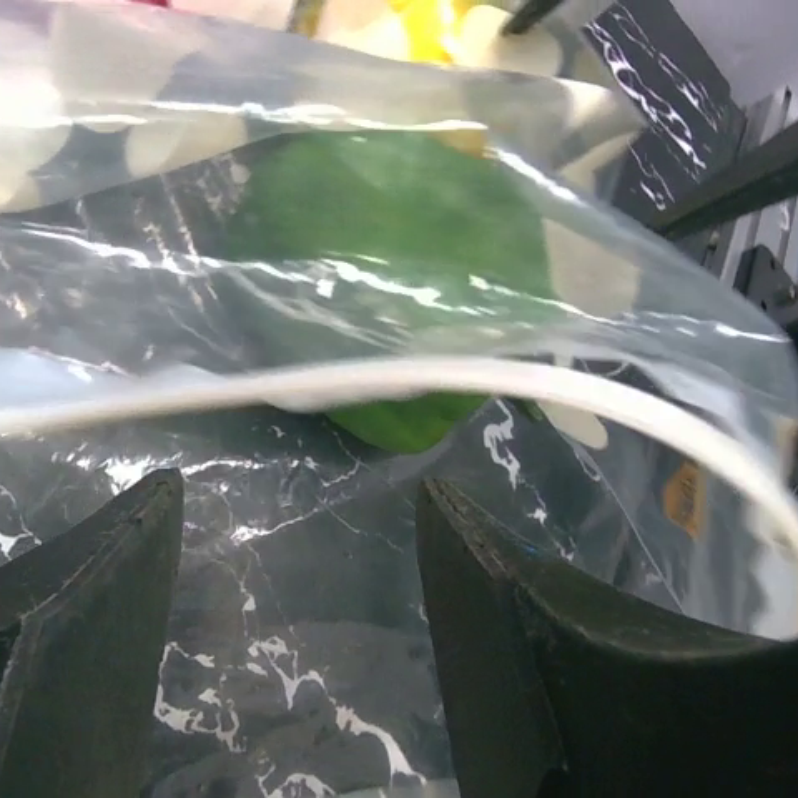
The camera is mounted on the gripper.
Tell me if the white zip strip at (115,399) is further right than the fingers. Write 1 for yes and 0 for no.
0
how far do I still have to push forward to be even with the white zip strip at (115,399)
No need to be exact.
3 cm
